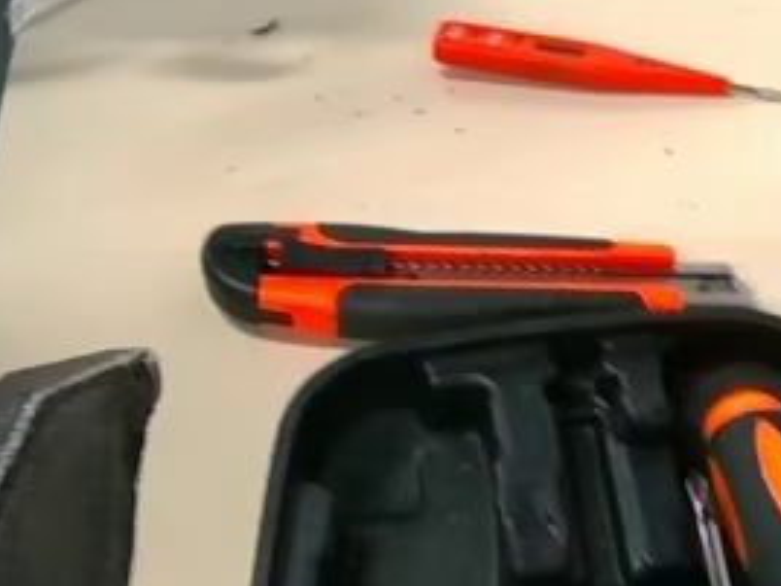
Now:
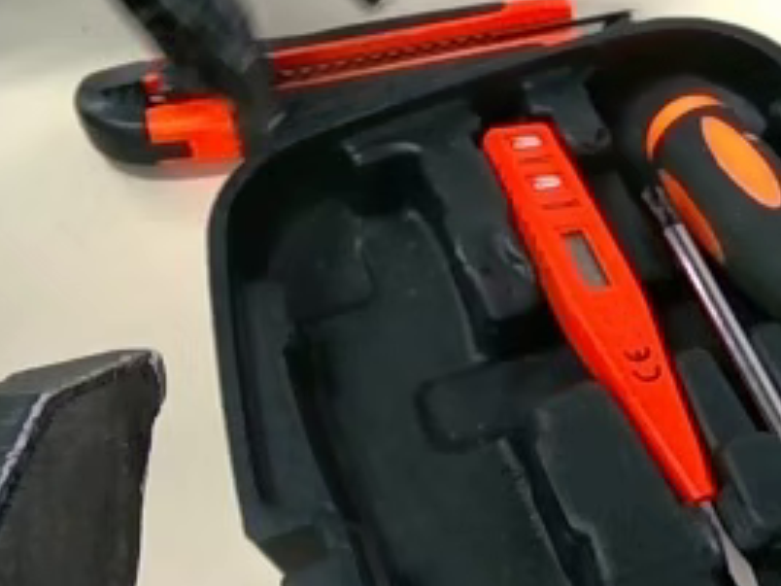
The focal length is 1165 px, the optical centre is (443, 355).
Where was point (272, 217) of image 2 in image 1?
[340, 422]
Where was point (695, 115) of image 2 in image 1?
[754, 417]
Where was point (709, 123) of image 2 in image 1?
[764, 429]
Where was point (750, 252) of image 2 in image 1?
[771, 569]
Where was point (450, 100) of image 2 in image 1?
[532, 344]
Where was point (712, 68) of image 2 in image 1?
out of view
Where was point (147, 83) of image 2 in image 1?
[268, 248]
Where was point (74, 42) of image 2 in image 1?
[218, 179]
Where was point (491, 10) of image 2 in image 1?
[599, 246]
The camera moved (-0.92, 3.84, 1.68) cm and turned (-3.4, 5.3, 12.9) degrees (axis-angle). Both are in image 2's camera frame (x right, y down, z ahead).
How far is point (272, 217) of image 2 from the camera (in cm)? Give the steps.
Same point in image 1: (340, 422)
Lens distortion: small
Without the rotation = (340, 422) rotated by (3.4, -5.3, -12.9) degrees = (241, 387)
Shift in y = 387 - 217 = 170 px
Pixels from centre = 387 - 355 = 32 px
Depth = (focal length · move down - pixels from centre · move ahead) / shift = (1165 · 3.84 - 32 · 1.68) / 170 = (4473.6 - 53.76) / 170 = 4419.84 / 170 = 26.0 cm
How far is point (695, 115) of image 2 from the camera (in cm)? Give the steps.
Same point in image 1: (754, 417)
Lens distortion: small
Without the rotation = (754, 417) rotated by (3.4, -5.3, -12.9) degrees = (640, 290)
Shift in y = 290 - 115 = 175 px
Pixels from centre = 290 - 355 = -65 px
Depth = (focal length · move down - pixels from centre · move ahead) / shift = (1165 · 3.84 - (-65) · 1.68) / 175 = (4473.6 - (-109.2)) / 175 = 4582.8 / 175 = 26.2 cm
